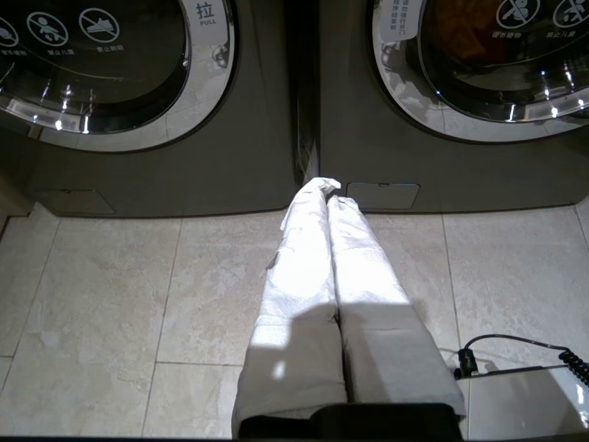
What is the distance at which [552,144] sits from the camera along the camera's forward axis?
0.82m

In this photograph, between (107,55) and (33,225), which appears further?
(33,225)

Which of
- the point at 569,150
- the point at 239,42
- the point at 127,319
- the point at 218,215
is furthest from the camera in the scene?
the point at 218,215

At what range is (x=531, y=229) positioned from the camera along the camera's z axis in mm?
1040

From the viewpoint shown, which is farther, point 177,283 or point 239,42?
point 177,283

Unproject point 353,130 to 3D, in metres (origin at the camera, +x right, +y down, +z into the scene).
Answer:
(0.112, -0.174, 0.798)

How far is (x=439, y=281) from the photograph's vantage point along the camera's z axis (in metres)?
0.99

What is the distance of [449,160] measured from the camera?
864mm

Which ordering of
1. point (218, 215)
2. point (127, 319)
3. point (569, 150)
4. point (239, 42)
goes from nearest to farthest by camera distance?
1. point (239, 42)
2. point (569, 150)
3. point (127, 319)
4. point (218, 215)

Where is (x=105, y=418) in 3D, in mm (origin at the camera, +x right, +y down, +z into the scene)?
(-411, 430, 882)

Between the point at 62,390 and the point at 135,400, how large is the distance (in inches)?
6.86

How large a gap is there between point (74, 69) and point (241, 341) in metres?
0.64

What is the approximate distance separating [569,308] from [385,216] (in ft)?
1.53

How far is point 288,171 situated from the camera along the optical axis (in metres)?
0.96

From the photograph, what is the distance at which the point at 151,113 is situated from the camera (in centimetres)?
74.6

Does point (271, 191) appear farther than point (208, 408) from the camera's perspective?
Yes

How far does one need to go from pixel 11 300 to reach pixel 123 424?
1.468ft

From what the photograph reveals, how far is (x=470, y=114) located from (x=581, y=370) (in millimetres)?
445

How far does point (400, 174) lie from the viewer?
0.91m

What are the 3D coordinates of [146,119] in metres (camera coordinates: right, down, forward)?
(-0.273, -0.186, 0.756)

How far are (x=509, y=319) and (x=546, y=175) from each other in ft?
1.09

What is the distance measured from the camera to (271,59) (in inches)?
26.54

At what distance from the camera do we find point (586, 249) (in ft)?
3.30
